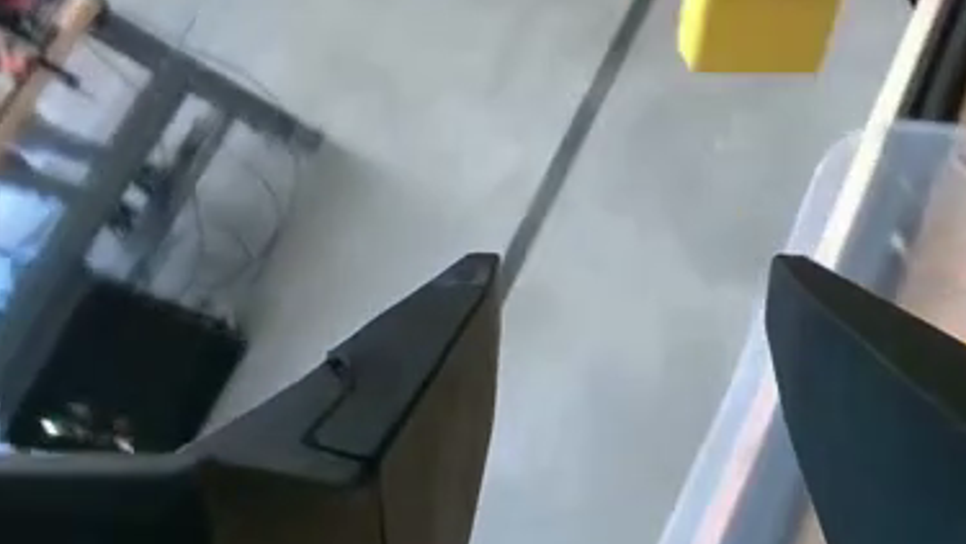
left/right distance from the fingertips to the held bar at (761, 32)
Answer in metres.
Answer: right 0.028 m
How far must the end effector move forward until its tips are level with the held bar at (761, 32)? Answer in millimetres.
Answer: 70 mm
